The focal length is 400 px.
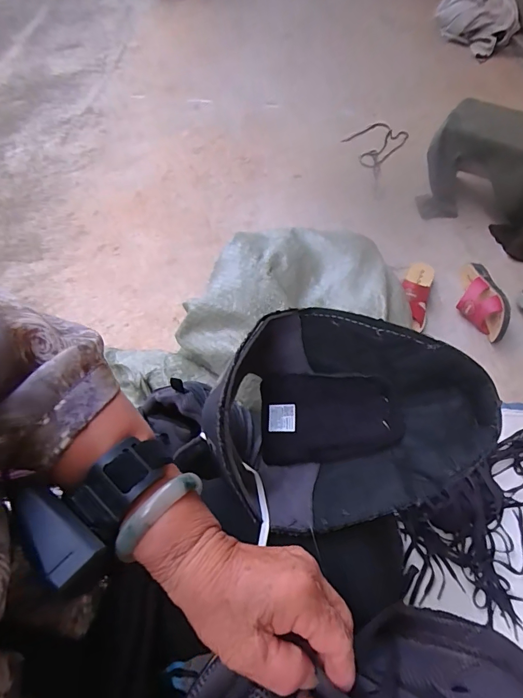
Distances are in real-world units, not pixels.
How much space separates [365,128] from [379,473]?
1.482 meters

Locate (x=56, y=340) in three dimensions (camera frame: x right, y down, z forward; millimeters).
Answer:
(-139, -6, 281)

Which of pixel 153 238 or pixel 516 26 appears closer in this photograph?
pixel 153 238

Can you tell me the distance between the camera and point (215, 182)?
1.330m

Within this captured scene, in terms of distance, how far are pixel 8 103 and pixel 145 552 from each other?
2232 mm

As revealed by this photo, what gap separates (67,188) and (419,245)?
1237mm

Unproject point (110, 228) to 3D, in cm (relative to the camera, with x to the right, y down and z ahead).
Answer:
(-49.2, -39.9, 133.5)

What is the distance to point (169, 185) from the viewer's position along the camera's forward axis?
1345 mm

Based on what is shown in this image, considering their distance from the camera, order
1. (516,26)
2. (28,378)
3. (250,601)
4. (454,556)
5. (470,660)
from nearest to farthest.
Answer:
(250,601)
(28,378)
(470,660)
(454,556)
(516,26)

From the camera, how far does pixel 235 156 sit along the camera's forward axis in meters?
1.376

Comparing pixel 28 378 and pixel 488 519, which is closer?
pixel 28 378

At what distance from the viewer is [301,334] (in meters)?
0.388

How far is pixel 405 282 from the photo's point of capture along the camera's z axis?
96.2 centimetres

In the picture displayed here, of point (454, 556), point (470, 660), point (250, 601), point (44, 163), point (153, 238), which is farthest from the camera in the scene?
point (44, 163)

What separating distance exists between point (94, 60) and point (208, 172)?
47.38 inches

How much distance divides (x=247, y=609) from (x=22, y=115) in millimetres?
2194

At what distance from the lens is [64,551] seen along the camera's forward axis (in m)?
0.232

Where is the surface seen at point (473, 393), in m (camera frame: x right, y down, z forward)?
(0.177, 0.036, 0.328)

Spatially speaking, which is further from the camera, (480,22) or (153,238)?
(480,22)

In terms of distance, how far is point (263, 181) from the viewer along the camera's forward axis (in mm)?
1321

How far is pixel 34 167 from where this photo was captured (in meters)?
1.583

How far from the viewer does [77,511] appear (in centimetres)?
25.2

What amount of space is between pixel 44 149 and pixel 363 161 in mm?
1205
